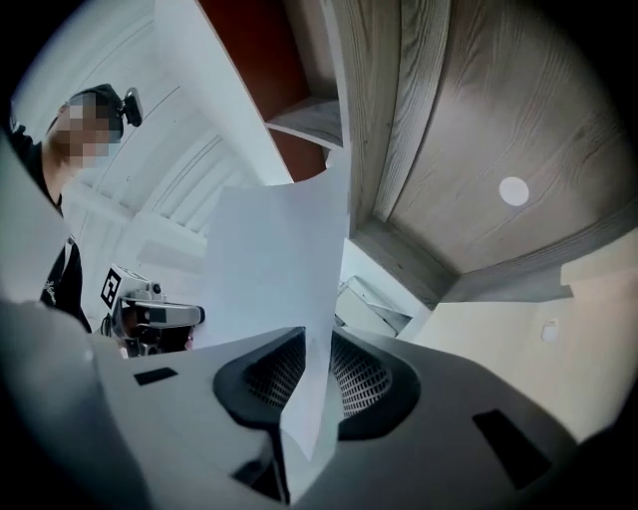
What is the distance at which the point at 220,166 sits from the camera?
1.446 meters

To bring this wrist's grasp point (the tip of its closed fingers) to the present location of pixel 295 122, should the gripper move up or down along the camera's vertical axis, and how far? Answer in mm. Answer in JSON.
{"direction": "up", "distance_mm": 285}

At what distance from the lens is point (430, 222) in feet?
1.019

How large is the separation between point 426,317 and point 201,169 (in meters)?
2.178

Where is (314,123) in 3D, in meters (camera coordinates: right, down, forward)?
(-0.007, -0.215, 0.201)

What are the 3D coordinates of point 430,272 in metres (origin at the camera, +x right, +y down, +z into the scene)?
(0.322, 0.055, 0.376)

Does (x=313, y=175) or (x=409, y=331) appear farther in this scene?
(x=313, y=175)

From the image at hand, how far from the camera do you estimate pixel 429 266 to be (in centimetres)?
38.0

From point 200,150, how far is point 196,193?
0.525 metres

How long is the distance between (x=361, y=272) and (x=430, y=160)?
1.307 meters

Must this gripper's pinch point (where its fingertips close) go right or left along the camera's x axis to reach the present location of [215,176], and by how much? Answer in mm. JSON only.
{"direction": "left", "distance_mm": 1235}

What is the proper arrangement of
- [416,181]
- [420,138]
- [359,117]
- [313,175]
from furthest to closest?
[313,175] → [416,181] → [420,138] → [359,117]

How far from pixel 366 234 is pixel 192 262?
9.274 ft

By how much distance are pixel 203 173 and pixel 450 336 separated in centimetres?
220.0

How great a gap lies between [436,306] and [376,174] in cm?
38.9

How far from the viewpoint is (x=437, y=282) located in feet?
1.199

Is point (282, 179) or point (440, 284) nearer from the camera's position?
point (440, 284)

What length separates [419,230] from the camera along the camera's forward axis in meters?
0.363

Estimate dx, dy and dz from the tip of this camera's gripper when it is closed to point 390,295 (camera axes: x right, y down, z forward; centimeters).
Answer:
(62.9, 31.2, 110.8)

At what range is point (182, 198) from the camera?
4.365 ft

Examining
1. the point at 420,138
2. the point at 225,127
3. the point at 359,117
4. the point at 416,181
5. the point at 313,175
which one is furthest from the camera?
the point at 225,127

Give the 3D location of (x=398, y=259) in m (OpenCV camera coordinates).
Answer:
(0.232, 0.017, 0.411)

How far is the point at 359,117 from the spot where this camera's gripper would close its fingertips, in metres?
0.219

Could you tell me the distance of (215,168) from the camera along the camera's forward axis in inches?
55.77

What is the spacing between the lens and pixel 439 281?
36.4 centimetres

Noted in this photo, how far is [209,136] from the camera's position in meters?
1.062

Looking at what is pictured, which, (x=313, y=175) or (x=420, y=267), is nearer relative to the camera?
(x=420, y=267)
